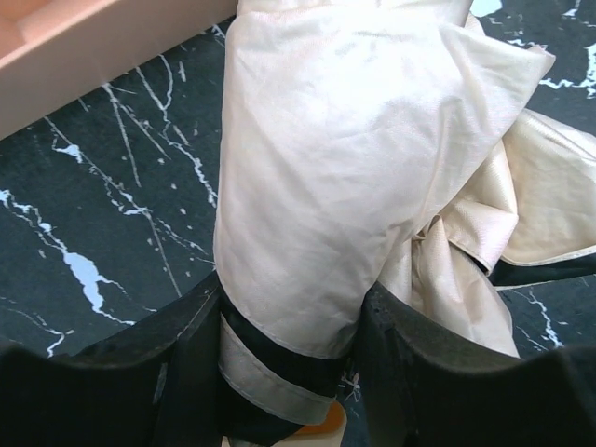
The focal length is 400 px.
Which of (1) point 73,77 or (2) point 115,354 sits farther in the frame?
(1) point 73,77

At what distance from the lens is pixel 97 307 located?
17.4 centimetres

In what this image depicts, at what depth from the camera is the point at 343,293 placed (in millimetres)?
103

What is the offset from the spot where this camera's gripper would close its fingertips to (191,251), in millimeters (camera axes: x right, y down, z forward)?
(-42, -7, 16)

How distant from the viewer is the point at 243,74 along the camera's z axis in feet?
0.299

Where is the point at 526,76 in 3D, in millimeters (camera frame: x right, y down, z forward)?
(56, -36, 97)

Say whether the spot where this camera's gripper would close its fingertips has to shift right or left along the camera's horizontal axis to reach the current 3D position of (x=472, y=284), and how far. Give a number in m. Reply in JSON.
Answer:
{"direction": "right", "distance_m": 0.052}

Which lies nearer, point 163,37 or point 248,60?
point 248,60

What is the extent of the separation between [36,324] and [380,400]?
0.160m

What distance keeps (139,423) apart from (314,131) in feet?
0.212

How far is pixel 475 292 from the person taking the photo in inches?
4.54

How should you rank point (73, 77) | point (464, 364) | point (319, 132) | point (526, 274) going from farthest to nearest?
point (73, 77) → point (526, 274) → point (319, 132) → point (464, 364)

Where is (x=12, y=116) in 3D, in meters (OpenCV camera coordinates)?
(-0.110, -0.041, 0.155)

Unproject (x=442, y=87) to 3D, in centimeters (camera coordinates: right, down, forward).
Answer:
(3.4, -3.2, 9.5)

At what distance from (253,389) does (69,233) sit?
0.112 meters

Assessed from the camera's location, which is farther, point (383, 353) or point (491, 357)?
point (383, 353)

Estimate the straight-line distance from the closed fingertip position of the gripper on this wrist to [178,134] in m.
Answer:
0.072

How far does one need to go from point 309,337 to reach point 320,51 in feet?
0.231

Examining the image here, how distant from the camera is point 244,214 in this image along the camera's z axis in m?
0.097

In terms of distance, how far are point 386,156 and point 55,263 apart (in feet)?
0.501

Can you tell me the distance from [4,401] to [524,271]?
12.3 centimetres

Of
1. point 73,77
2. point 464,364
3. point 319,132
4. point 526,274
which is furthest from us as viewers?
point 73,77

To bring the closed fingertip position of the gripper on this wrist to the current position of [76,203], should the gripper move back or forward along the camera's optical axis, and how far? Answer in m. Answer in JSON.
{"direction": "forward", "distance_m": 0.020}

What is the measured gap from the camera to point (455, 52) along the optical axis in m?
0.096

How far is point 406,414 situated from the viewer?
0.073 meters

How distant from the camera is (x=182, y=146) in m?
0.160

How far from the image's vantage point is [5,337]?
7.14 inches
